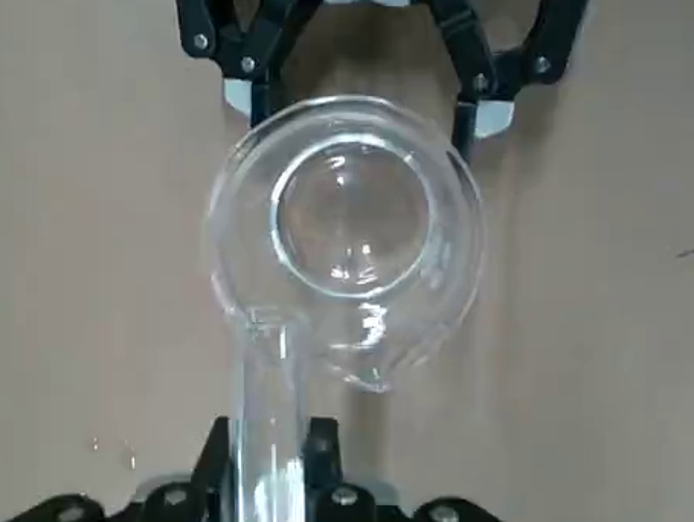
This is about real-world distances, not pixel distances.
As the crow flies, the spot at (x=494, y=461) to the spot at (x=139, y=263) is 18.4 centimetres.
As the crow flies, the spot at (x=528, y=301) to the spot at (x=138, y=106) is 19.0 centimetres.
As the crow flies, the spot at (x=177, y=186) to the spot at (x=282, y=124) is 9.5 centimetres.
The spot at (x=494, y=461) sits 27.1 centimetres from the camera.
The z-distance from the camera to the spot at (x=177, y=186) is 25.8 centimetres.
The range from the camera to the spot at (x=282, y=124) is 18.1 centimetres.
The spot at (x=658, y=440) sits 26.8 centimetres from the camera.
